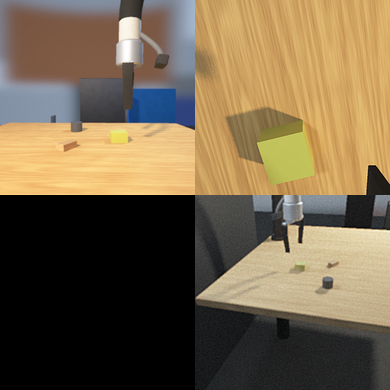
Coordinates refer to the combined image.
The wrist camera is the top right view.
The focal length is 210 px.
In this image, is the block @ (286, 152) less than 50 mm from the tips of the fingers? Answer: No.
